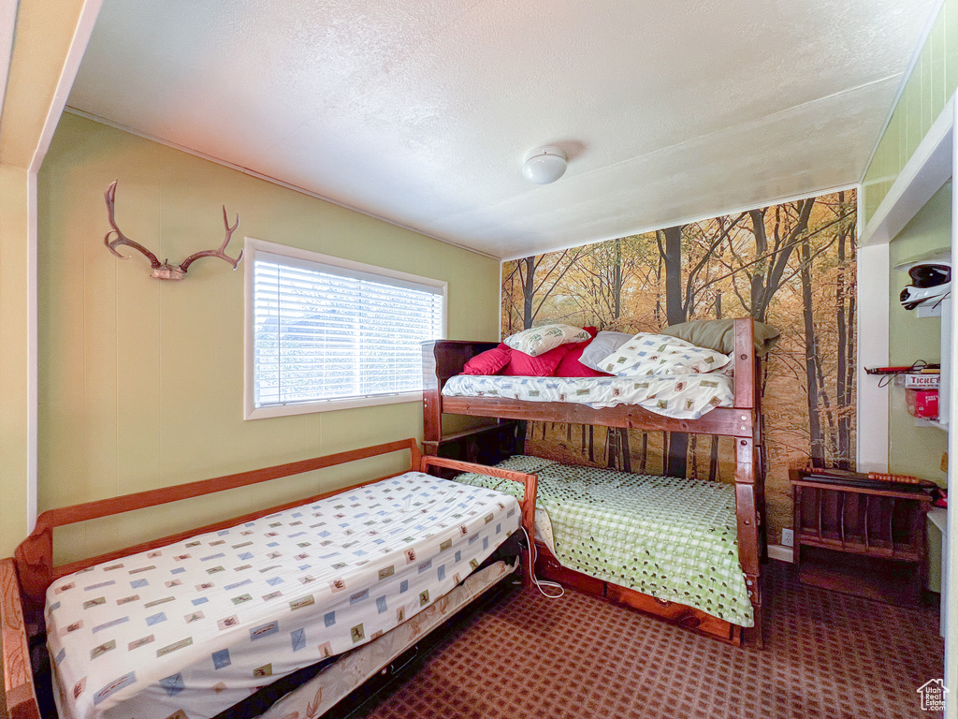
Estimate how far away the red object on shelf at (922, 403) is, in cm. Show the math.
Edge pixels: (906, 403), (939, 403)
Physical size ≈ 16.5 cm
Apparent size = 939 − 906 = 33 px
Focal length ≈ 370 px
Depth = focal length × physical size / apparent size = 370 × 16.5 / 33 = 185.0 cm
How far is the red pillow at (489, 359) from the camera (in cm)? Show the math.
Edge pixels: (462, 373), (511, 349)
Physical size ≈ 41.3 cm
Apparent size = √((511 − 462)² + (373 − 349)²) = 55 px
Depth = focal length × physical size / apparent size = 370 × 41.3 / 55 = 277.8 cm
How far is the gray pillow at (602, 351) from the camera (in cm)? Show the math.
Edge pixels: (579, 361), (633, 335)
Physical size ≈ 41.2 cm
Apparent size = √((633 − 579)² + (361 − 335)²) = 60 px
Depth = focal length × physical size / apparent size = 370 × 41.2 / 60 = 254.1 cm
